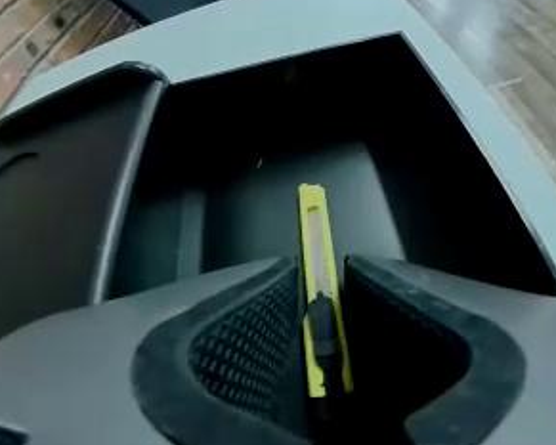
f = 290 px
Of the spot at (266,203) and the box near (476,178), which is a longer way from the camera?
The spot at (266,203).
Camera-to-utility knife near (314,230) range in centimetres?
Approx. 14.0 cm.
how about the spot at (278,237), is it farther than 35 cm from the camera
Yes or no?
No.
The spot at (472,111) is how far from the camera in centimetres?
Approx. 14.8 cm.
what depth is the spot at (151,56) at
Give it in centimetres.
Approx. 30.0 cm.
Is the spot at (153,69) nearer than 5.8 cm to the camera or not? Yes or no?
No.
What is the direct line distance between the utility knife near (314,230) and the box near (476,178) in centimetres?
Approx. 7.5 cm.
